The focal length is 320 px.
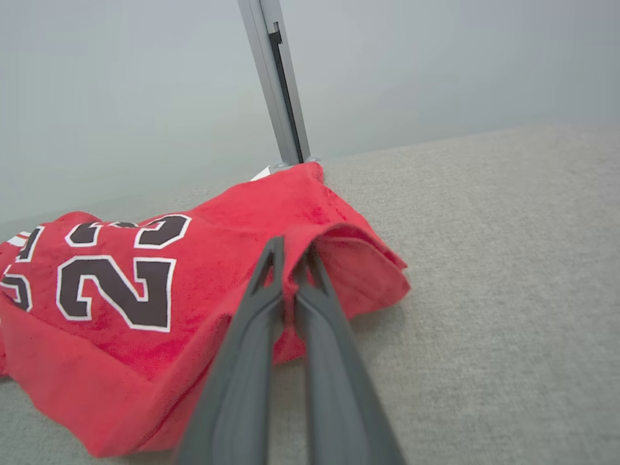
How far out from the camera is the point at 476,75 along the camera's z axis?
0.56 metres

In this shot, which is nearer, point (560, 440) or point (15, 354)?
point (560, 440)

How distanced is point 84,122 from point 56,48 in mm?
144

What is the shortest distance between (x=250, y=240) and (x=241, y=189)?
4.56 inches

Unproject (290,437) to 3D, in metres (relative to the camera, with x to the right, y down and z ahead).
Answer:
(-0.009, 0.092, 0.140)

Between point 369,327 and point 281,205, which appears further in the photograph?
point 281,205

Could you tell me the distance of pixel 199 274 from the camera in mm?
179

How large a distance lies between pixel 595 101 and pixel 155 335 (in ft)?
2.56

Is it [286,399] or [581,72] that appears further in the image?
[581,72]

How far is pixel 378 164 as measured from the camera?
339mm

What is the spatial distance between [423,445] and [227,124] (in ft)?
2.06

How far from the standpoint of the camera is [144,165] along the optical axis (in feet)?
2.29

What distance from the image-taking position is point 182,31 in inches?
21.13

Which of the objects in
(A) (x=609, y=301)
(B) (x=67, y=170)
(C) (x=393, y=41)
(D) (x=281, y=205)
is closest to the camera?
(A) (x=609, y=301)

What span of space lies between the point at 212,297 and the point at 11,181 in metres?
0.92

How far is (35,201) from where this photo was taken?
77.6 centimetres

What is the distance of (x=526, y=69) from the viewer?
54.9cm

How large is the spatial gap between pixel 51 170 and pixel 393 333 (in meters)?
0.89

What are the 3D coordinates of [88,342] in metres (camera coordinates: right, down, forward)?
(-0.127, 0.063, 0.172)

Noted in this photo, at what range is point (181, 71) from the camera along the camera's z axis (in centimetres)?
57.7

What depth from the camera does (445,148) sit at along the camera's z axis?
348mm

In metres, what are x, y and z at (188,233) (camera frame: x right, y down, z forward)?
(-0.077, 0.000, 0.195)

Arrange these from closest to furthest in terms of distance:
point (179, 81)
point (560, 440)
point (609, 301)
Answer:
1. point (560, 440)
2. point (609, 301)
3. point (179, 81)
